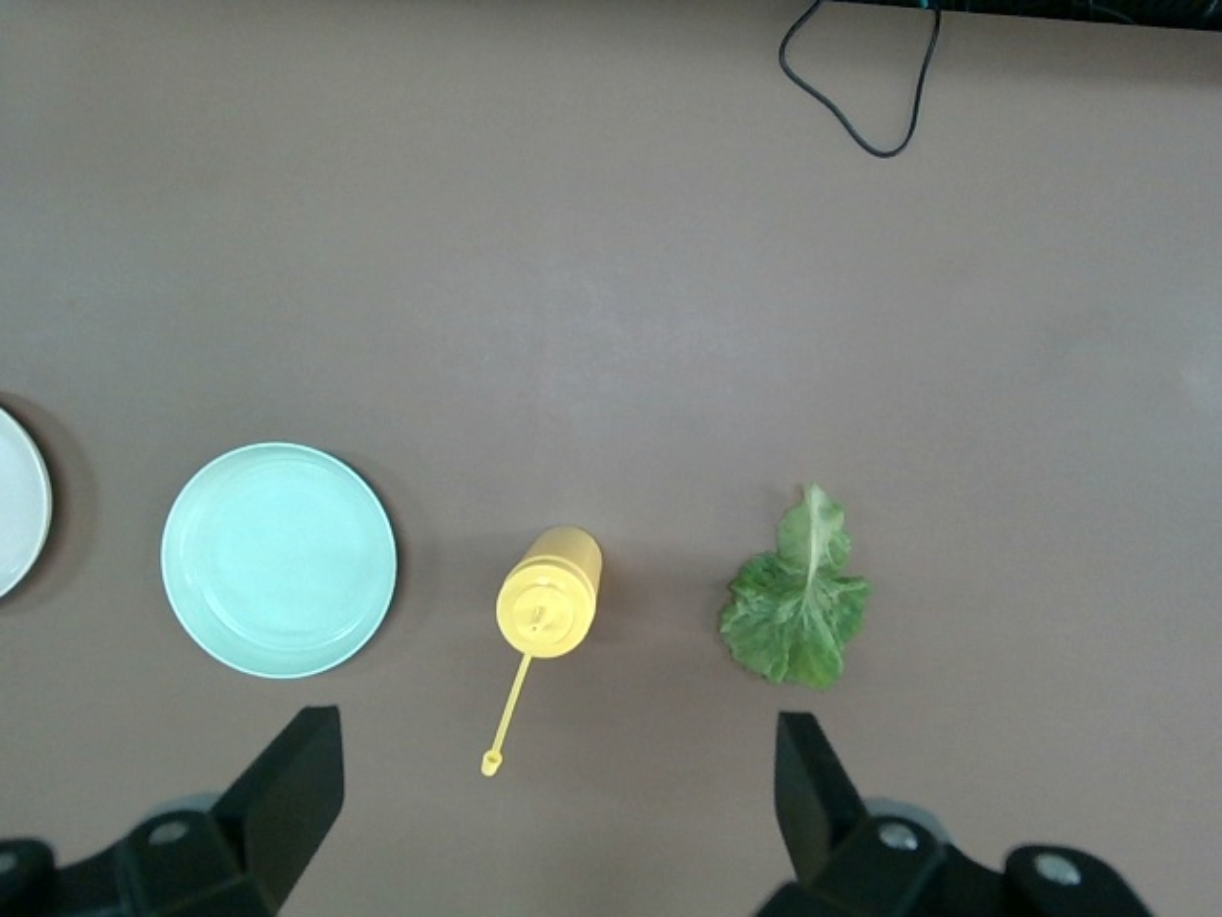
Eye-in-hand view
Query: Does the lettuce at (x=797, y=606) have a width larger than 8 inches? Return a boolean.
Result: False
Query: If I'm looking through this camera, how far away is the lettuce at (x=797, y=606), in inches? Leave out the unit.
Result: 24.2
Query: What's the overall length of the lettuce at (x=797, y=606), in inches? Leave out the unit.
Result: 6.2
